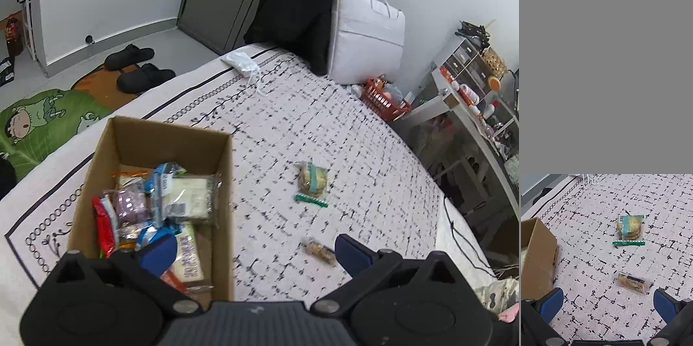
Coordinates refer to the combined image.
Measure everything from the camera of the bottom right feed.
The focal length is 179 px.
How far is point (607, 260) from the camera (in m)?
0.346
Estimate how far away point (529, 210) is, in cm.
50.7
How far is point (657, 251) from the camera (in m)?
0.326
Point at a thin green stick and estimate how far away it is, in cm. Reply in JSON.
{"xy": [628, 243], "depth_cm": 35.3}
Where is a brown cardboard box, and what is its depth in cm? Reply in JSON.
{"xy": [536, 258], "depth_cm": 29.2}
